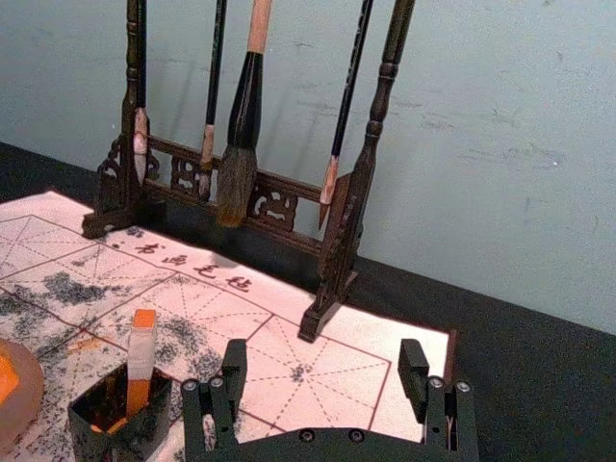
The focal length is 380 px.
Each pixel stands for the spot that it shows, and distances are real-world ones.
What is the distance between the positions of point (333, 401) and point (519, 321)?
0.775ft

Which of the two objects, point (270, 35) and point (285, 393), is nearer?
point (285, 393)

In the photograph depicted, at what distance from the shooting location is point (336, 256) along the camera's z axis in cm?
29.4

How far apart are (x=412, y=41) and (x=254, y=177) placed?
0.21m

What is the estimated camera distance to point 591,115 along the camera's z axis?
0.34 metres

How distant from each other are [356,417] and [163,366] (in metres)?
0.13

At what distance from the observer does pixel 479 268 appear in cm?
41.3

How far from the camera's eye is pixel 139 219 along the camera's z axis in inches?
16.81

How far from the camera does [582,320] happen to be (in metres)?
0.39

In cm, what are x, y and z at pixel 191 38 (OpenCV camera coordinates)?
(-14.0, -23.6, 45.9)

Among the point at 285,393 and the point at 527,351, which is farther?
the point at 527,351

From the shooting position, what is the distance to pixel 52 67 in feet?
1.81

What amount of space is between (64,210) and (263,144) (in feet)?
0.79

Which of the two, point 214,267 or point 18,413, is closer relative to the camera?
point 18,413

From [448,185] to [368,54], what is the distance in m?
0.16

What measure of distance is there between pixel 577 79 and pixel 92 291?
457 mm

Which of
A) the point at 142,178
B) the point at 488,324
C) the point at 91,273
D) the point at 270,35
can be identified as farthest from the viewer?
the point at 270,35

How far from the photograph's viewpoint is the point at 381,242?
1.454 ft

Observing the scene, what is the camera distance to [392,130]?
1.333ft

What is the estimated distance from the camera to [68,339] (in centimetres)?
25.4

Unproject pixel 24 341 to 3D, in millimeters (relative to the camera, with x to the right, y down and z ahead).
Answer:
(-185, 72, 247)

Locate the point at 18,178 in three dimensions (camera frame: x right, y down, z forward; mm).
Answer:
(-379, -70, 496)

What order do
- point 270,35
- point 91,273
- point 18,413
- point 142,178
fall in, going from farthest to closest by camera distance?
point 270,35, point 142,178, point 91,273, point 18,413
